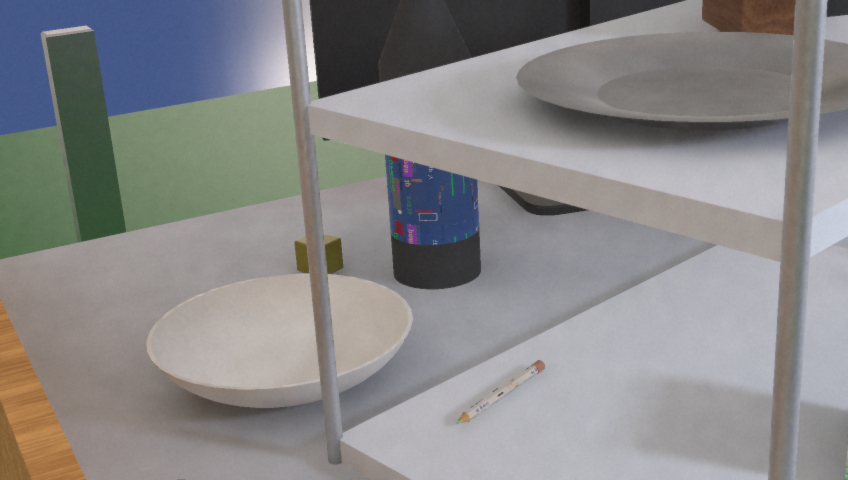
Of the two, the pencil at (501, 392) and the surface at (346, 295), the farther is the surface at (346, 295).
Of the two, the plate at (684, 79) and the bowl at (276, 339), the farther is the bowl.
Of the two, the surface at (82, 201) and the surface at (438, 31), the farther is the surface at (82, 201).
